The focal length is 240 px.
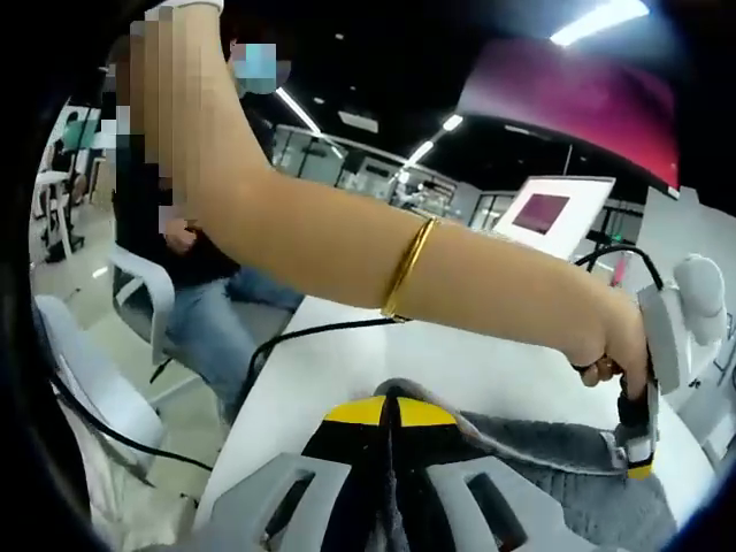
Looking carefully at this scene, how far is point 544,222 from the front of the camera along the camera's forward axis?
0.435m

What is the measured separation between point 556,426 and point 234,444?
0.258 m

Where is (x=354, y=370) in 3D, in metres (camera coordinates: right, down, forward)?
(-0.021, 0.063, 0.174)

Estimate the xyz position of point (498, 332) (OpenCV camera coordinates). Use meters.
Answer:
(0.062, 0.024, 0.118)

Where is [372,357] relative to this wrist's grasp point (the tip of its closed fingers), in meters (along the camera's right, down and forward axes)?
(-0.020, 0.003, 0.070)

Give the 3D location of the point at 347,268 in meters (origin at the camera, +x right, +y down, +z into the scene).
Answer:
(-0.017, -0.009, 0.120)

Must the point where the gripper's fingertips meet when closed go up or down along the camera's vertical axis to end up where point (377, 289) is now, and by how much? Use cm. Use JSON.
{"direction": "up", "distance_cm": 5.4}

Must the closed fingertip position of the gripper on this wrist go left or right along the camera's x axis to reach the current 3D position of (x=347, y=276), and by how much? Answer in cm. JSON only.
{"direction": "left", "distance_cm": 2.9}

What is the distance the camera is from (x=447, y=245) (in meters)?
0.111

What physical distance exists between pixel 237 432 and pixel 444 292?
0.415ft

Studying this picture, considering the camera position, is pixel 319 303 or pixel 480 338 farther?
pixel 480 338

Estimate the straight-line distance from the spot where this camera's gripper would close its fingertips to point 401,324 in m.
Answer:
0.146

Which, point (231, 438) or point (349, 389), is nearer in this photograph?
point (231, 438)

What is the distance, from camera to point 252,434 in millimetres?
94

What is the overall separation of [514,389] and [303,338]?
0.217 meters

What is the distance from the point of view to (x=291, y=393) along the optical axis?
0.431 feet

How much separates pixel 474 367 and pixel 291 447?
0.649 feet

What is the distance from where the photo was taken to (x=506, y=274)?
10.8 cm

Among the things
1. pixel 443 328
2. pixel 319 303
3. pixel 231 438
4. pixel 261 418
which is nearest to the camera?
pixel 231 438

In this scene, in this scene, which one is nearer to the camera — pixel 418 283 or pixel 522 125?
pixel 418 283

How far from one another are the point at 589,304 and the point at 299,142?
230.40 inches

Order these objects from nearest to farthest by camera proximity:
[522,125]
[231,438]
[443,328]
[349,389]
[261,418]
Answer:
[231,438]
[261,418]
[349,389]
[443,328]
[522,125]

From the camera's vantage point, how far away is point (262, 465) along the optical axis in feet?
0.265

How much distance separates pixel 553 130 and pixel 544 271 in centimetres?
50.9

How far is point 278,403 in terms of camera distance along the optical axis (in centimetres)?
12.1

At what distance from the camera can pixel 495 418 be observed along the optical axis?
0.545 feet

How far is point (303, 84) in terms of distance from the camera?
8.984ft
